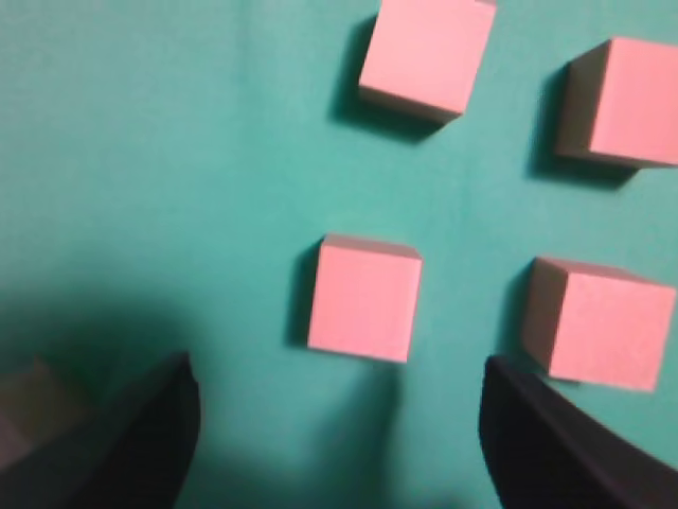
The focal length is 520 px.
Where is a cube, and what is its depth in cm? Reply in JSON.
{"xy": [366, 294], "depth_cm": 15.2}
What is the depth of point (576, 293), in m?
0.148
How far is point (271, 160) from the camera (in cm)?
17.6
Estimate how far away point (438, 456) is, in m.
0.186
